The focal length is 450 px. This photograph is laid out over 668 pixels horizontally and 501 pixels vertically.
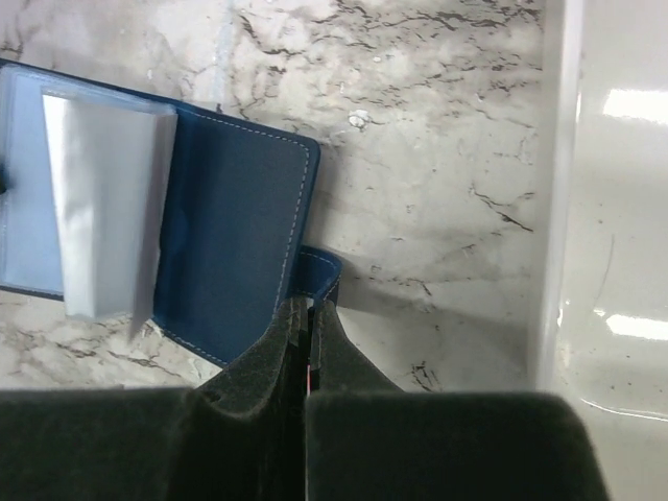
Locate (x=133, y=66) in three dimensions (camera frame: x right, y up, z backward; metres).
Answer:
(-0.089, 0.082, -0.200)

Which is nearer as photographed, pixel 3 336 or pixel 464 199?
pixel 464 199

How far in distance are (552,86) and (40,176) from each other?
197 mm

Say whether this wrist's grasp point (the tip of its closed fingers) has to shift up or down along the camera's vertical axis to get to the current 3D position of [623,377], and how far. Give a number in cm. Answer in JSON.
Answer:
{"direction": "down", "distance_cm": 2.3}

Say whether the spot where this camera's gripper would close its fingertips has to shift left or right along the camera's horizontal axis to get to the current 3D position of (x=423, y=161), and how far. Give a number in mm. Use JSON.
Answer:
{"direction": "right", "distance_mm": 38}

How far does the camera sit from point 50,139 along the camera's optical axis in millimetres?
166

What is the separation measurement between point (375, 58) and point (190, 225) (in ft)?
0.34

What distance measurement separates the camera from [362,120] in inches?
6.56

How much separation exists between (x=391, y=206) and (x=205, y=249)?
0.281ft

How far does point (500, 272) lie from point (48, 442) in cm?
15.0

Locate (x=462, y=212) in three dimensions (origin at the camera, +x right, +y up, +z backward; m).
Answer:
(0.045, 0.013, -0.160)

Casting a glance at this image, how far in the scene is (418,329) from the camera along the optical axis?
0.569 feet

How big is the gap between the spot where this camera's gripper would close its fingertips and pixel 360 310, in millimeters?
37

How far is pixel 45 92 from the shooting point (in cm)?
16.8

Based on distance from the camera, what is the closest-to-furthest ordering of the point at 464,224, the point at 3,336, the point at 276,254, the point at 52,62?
the point at 464,224, the point at 276,254, the point at 52,62, the point at 3,336

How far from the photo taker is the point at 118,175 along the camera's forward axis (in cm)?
17.6

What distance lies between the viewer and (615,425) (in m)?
0.15

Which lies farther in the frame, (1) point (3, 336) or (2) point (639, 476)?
(1) point (3, 336)

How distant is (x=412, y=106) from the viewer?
0.16 meters

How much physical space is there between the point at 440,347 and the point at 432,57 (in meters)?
0.10

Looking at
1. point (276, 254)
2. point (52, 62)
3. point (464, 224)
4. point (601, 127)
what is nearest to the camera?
point (601, 127)

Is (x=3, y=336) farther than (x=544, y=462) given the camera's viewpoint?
Yes

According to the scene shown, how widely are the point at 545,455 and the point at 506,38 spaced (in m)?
0.15

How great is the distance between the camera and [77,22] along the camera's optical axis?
206mm

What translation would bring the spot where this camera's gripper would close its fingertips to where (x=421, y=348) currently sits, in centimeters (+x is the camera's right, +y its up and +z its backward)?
(4.0, -1.8, -2.6)

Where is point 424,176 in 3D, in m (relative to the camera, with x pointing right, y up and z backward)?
(0.032, 0.026, -0.162)

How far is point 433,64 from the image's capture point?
15.4cm
